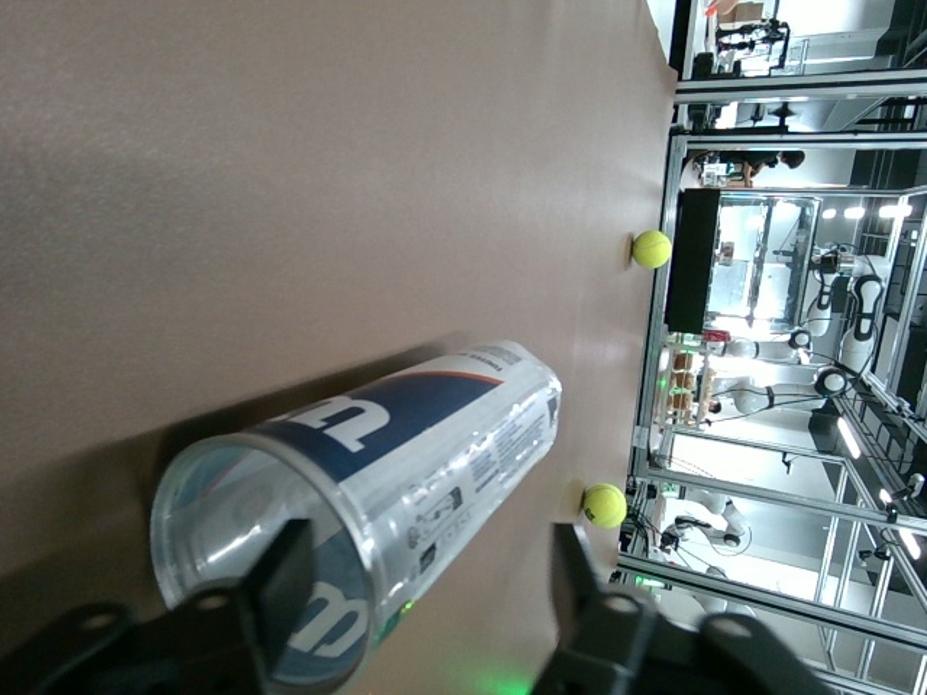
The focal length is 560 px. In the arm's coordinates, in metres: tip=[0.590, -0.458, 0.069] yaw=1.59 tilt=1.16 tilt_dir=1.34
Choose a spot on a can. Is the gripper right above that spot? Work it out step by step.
Can: at (361, 493)
Spot straight below the gripper: (420, 562)
Error right in the picture ≈ -0.013 m
Error up in the picture ≈ 0.029 m
Picture right, in the arm's axes = (cos(yaw), sin(yaw)) = (cos(1.59), sin(1.59)) = (-0.019, 1.000)
Picture up, in the arm's axes = (-sin(yaw), cos(yaw)) = (-1.000, -0.019)
Move = error right × picture right + error up × picture up = -0.013 × (-0.019, 1.000) + 0.029 × (-1.000, -0.019) = (-0.029, -0.014) m
Target = tip + move = (0.590, -0.458) + (-0.029, -0.014) = (0.561, -0.472) m
Distance to move = √((-0.029)² + (-0.014)²) = 0.032 m
Lined up (within 0.02 m)? 0.032 ≥ 0.02, so no
